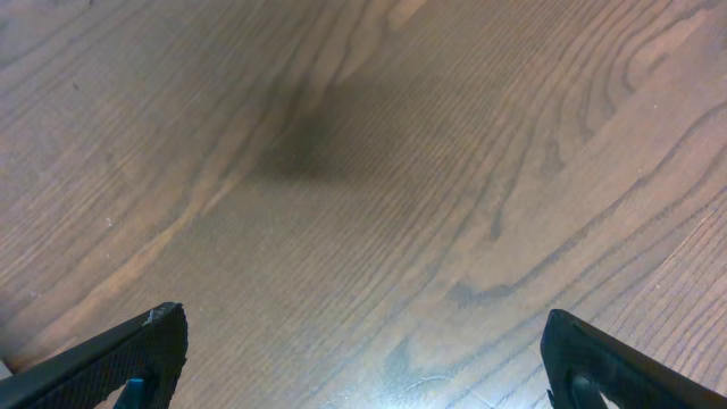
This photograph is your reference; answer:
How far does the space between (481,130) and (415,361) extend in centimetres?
18.7

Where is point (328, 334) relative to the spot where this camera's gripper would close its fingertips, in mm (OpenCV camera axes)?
(-23, 64, 182)

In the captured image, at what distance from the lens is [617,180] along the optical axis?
28.3 cm

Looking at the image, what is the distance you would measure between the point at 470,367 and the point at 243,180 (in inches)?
8.96

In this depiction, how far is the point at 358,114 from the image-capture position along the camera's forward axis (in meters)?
0.307

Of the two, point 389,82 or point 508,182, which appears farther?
point 389,82

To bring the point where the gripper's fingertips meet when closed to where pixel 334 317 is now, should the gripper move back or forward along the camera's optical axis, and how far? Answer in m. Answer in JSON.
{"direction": "forward", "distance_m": 0.185}

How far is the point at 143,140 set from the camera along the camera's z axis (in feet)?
1.043

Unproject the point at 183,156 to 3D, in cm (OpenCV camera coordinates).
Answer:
(-15.0, -4.0, 31.2)

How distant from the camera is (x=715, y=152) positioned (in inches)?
11.09

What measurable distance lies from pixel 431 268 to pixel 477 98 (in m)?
0.144

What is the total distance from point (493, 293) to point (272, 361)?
0.174 m

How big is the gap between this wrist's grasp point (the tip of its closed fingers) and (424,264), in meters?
0.194

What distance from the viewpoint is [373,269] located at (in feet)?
0.930

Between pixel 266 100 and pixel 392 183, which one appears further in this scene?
pixel 266 100

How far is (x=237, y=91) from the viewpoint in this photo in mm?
319

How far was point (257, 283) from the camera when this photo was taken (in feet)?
0.945

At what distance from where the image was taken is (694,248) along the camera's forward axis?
0.888ft

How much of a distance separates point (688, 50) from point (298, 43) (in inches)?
12.70

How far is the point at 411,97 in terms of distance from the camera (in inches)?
12.06

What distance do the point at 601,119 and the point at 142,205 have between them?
38.1 centimetres

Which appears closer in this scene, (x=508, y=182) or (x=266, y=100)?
(x=508, y=182)

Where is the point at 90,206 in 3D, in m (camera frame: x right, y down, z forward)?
(-0.229, 0.003, 0.310)

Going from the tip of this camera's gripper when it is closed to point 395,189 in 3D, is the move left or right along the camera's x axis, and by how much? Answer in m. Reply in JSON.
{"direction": "right", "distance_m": 0.029}

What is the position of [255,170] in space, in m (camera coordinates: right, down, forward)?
(-0.087, -0.026, 0.305)
